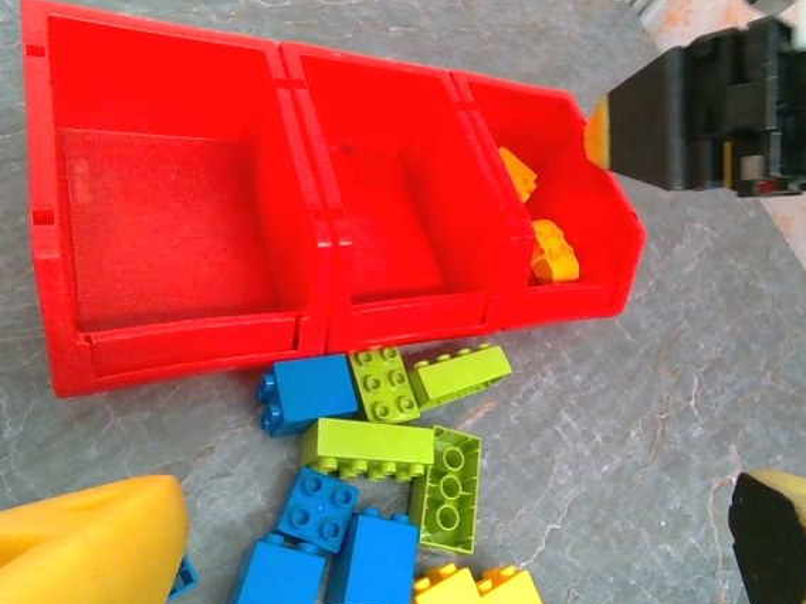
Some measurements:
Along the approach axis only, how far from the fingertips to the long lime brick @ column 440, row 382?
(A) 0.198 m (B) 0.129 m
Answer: A
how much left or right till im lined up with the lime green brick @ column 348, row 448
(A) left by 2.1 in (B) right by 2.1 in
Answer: A
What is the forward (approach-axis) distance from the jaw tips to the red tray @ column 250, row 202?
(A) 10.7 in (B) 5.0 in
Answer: A
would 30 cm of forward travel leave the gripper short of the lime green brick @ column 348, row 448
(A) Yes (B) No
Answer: B
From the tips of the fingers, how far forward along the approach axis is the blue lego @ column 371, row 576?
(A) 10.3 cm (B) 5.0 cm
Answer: A
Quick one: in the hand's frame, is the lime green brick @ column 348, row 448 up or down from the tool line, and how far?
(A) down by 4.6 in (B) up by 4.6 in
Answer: A
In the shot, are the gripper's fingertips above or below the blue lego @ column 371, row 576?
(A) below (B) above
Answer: B
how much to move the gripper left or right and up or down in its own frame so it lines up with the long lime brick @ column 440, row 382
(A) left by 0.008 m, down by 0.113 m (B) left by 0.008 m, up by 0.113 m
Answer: A
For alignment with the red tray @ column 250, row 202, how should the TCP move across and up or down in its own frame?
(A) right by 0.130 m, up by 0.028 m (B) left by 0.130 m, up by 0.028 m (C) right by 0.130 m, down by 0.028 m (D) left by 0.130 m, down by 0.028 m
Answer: D
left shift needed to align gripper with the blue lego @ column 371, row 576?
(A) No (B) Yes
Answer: B
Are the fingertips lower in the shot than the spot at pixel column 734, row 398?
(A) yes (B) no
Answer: A
